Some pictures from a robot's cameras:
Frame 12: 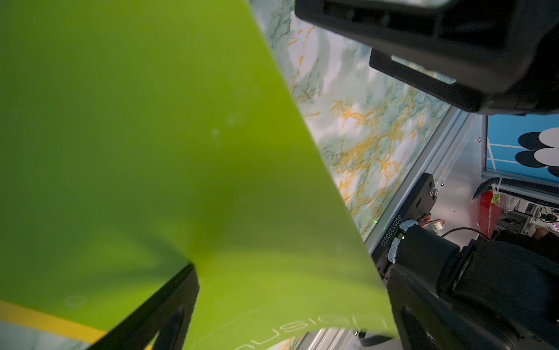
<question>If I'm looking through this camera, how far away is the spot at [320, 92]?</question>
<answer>Estimated at 146 millimetres.</answer>
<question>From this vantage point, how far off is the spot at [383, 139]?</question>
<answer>About 209 millimetres.</answer>
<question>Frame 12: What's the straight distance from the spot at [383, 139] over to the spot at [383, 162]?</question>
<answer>Estimated: 27 millimetres.</answer>
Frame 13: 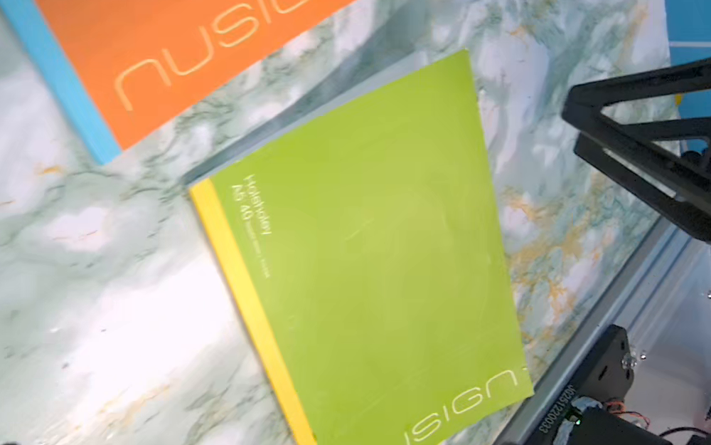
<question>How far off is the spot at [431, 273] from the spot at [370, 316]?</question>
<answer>It's about 43 millimetres.</answer>
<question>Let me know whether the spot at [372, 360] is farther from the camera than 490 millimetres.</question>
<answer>no</answer>
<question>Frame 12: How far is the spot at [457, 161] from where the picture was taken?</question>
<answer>The spot at [457, 161] sits about 358 millimetres away.</answer>
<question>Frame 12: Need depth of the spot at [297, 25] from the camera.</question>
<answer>Around 123 millimetres.</answer>
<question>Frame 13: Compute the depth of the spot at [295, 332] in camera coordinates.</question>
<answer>It's roughly 240 millimetres from the lens.</answer>
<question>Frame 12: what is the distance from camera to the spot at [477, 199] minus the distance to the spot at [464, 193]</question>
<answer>The spot at [477, 199] sits 82 millimetres further back.</answer>
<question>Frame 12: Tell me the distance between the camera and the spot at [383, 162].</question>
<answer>Maybe 222 millimetres.</answer>
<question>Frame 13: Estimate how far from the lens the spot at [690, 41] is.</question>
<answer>About 531 millimetres.</answer>
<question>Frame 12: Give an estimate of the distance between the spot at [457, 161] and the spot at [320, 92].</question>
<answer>Straight line: 359 millimetres.</answer>
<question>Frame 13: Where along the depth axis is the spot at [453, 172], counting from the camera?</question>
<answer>About 273 millimetres.</answer>
